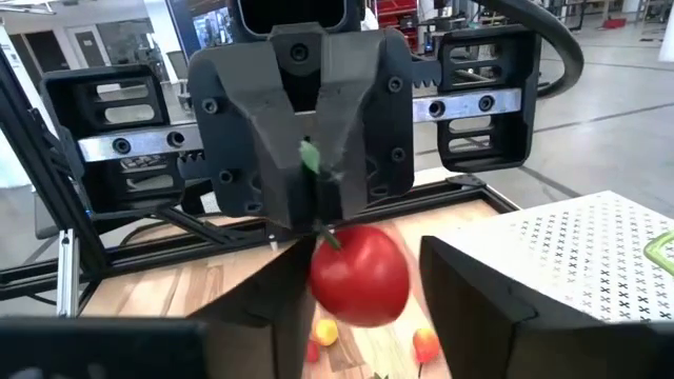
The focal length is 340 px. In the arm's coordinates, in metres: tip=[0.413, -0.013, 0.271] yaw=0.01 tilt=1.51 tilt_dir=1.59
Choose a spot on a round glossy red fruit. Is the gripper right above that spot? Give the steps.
Round glossy red fruit: pixel (360, 275)
Where the gripper would land: (369, 248)
Offset right in the image ≈ -0.003 m
Offset up in the image ≈ -0.026 m
Image right, in the arm's axes = (cos(yaw), sin(yaw)) = (cos(0.01), sin(0.01)) = (1.000, 0.010)
Image up, in the arm's axes = (-sin(yaw), cos(yaw)) = (-0.010, 1.000)
Move = offset right × image right + offset up × image up = -0.003 × (1.000, 0.010) + (-0.026) × (-0.010, 1.000) = (-0.003, -0.026) m
New position = tip + move = (0.413, -0.013) + (-0.003, -0.026) = (0.410, -0.039) m
Length of the move = √((-0.003)² + (-0.026)²) = 0.026 m
Lined up (within 0.02 m)? 0.026 ≥ 0.02, so no
